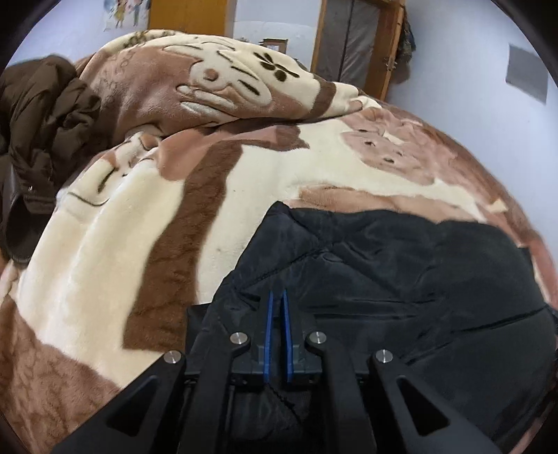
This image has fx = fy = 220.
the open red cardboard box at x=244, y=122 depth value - Not in this picture
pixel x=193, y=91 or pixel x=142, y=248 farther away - Pixel x=193, y=91
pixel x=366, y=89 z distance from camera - 2085 mm
